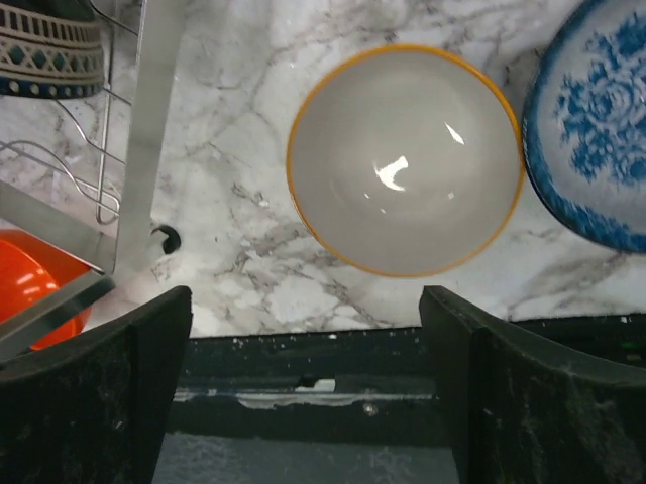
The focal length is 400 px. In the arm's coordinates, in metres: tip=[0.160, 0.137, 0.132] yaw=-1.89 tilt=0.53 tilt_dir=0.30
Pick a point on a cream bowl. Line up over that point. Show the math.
Cream bowl: pixel (405, 158)
Going straight down, the gripper lands at: (366, 202)
Gap right in the picture ≈ 0.018 m
Gap up in the picture ≈ 0.024 m
Picture right, in the arm's axes = (cos(yaw), sin(yaw)) = (cos(-1.89), sin(-1.89)) = (-0.314, -0.949)
Picture up, in the arm's axes = (-sin(yaw), cos(yaw)) = (0.949, -0.314)
Move = gap right * picture right + gap up * picture up = 0.018 * (-0.314, -0.949) + 0.024 * (0.949, -0.314) = (0.017, -0.025) m
Goal = tip + move = (0.160, 0.137) + (0.017, -0.025) = (0.177, 0.112) m
Distance to move = sqrt(0.017^2 + (-0.025)^2) = 0.030 m
Lined up before moving (within 0.02 m)? 0.030 >= 0.02, so no
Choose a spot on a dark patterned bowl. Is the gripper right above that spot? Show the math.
Dark patterned bowl: pixel (50, 37)
Going straight down, the gripper lands at: (366, 202)
Gap right in the picture ≈ -0.122 m
Gap up in the picture ≈ 0.087 m
Picture right, in the arm's axes = (cos(yaw), sin(yaw)) = (cos(-1.89), sin(-1.89)) = (-0.314, -0.949)
Picture up, in the arm's axes = (-sin(yaw), cos(yaw)) = (0.949, -0.314)
Move = gap right * picture right + gap up * picture up = -0.122 * (-0.314, -0.949) + 0.087 * (0.949, -0.314) = (0.121, 0.088) m
Goal = tip + move = (0.160, 0.137) + (0.121, 0.088) = (0.281, 0.225) m
Distance to move = sqrt(0.121^2 + 0.088^2) = 0.150 m
Lined up (within 0.02 m)? 0.150 >= 0.02, so no
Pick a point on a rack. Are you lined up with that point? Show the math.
Rack: pixel (117, 246)
Going straight down, the gripper lands at: (366, 202)
Gap right in the picture ≈ -0.151 m
Gap up in the picture ≈ -0.032 m
Picture right, in the arm's axes = (cos(yaw), sin(yaw)) = (cos(-1.89), sin(-1.89)) = (-0.314, -0.949)
Picture up, in the arm's axes = (-sin(yaw), cos(yaw)) = (0.949, -0.314)
Move = gap right * picture right + gap up * picture up = -0.151 * (-0.314, -0.949) + (-0.032) * (0.949, -0.314) = (0.017, 0.153) m
Goal = tip + move = (0.160, 0.137) + (0.017, 0.153) = (0.177, 0.290) m
Distance to move = sqrt(0.017^2 + 0.153^2) = 0.154 m
Lined up (within 0.02 m)? 0.154 >= 0.02, so no
